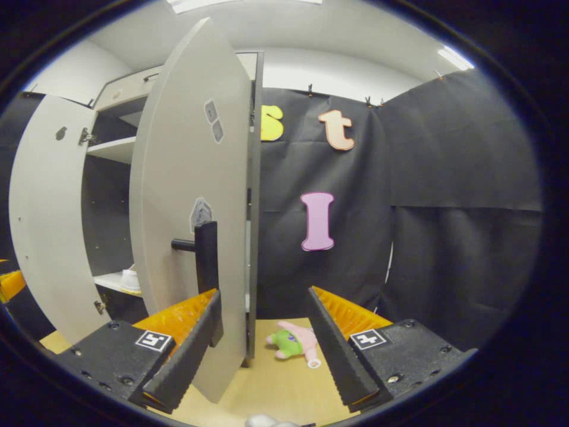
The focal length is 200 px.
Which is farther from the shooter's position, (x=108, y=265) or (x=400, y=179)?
(x=400, y=179)

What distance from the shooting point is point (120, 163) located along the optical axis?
1.578ft

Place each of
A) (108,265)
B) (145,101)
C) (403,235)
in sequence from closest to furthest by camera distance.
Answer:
(145,101) < (108,265) < (403,235)

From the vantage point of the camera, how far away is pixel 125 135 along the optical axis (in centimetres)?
46.2

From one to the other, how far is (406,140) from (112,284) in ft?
4.50

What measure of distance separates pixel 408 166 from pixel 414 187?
0.12 meters

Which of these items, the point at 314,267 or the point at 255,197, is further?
the point at 314,267

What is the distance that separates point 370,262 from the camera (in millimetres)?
954

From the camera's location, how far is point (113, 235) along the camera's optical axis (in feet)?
1.50

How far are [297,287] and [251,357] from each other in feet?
1.75

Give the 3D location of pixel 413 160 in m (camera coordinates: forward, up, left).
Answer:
(0.751, 0.298, -0.655)

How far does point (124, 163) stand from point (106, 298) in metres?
0.57

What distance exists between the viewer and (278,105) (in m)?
0.90

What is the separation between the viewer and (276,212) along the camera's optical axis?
36.06 inches

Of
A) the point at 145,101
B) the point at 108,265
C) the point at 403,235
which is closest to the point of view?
the point at 145,101

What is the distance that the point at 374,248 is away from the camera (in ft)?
3.11

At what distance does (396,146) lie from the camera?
84.4 centimetres

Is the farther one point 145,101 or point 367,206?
point 367,206

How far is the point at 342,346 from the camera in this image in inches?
2.63

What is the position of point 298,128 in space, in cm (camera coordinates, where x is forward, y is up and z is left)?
(91.1, 50.4, -8.7)

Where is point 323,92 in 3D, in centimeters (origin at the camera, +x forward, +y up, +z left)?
(92.2, 83.6, -27.4)

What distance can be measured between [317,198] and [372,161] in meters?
0.40

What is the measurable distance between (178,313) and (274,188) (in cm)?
85.0
